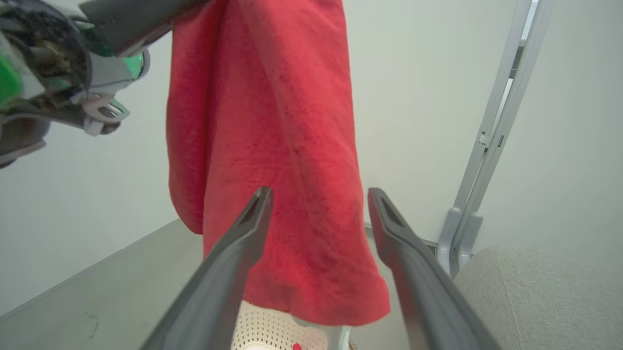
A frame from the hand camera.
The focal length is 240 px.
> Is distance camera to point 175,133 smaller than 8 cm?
Nope
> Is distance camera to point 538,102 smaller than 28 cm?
Nope
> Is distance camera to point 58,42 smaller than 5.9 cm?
Nope
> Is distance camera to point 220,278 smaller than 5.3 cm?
Nope
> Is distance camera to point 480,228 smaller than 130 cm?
Yep
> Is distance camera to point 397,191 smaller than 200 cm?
Yep
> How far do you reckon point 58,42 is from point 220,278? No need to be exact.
13 cm
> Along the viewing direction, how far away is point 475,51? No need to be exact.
65 cm
